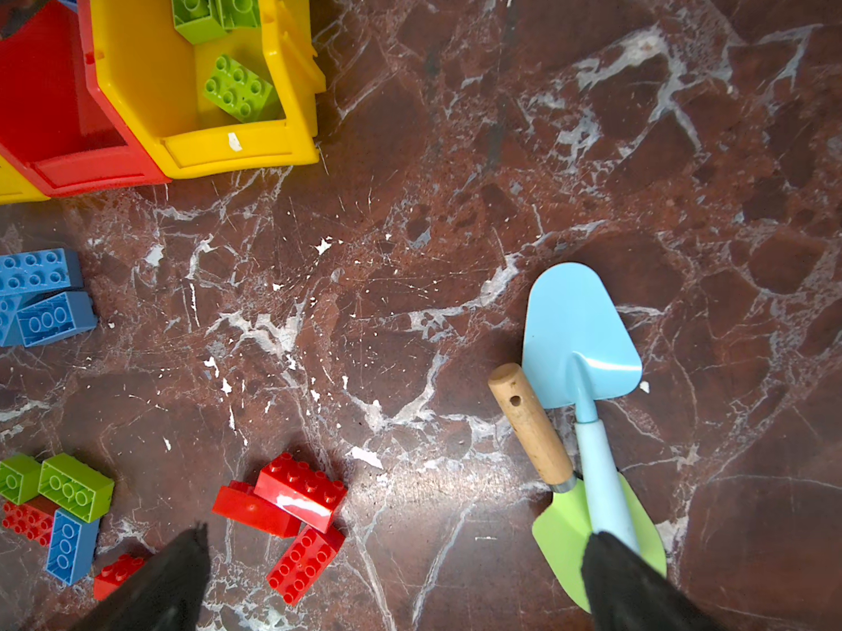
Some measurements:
Prompt: Operator question: is the yellow bin at (153, 71) to the gripper's left in this view? Write 1 for yes and 0 for no.
Response: 1

Prompt: Operator question: is the lime green lego at (82, 491) to the gripper's left in this view? Write 1 for yes and 0 for no.
Response: 1

Prompt: 61 cm forward along the gripper axis — would that still leave it short of the yellow bin at (153, 71)? Write 1 for yes and 0 for no.
Response: 0

Prompt: Approach-axis distance from fingertips to the lime green lego at (82, 491), please. Report lengths in centimeters. Just the number.
Response: 19.6

